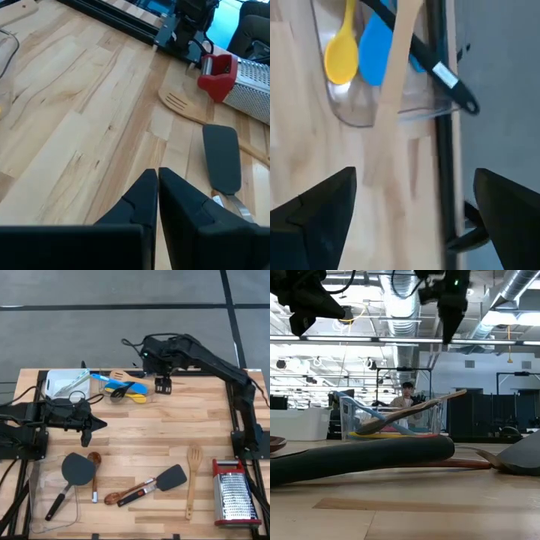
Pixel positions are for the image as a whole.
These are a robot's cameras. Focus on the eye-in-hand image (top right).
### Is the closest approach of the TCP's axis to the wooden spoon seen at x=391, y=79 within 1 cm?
No

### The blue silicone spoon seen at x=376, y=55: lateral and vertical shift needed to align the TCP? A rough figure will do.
Left by 3 cm; up by 4 cm

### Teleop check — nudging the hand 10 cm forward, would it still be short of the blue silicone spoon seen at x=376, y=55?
Yes

